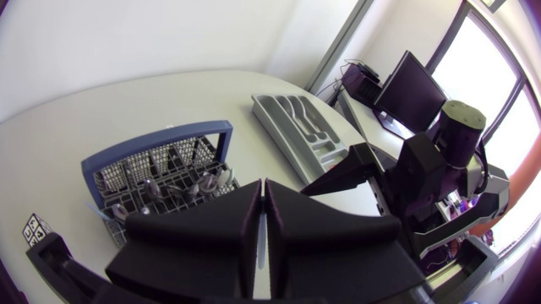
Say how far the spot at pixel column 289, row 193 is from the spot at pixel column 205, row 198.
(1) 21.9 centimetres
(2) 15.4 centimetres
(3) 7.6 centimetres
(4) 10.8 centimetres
(1)

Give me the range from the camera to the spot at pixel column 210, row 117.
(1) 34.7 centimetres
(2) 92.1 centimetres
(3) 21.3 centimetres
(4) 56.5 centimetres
(4)

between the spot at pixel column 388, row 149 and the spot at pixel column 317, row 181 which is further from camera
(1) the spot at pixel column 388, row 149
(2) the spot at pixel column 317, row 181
(1)

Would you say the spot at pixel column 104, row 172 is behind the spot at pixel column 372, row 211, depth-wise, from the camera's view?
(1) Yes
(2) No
(2)

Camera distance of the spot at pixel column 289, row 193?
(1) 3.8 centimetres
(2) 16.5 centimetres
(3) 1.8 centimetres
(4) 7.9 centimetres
(4)

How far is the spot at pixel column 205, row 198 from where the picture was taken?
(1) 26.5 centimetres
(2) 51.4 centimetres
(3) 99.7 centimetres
(1)

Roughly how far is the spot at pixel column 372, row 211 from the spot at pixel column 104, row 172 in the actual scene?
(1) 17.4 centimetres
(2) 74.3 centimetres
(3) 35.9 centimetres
(2)

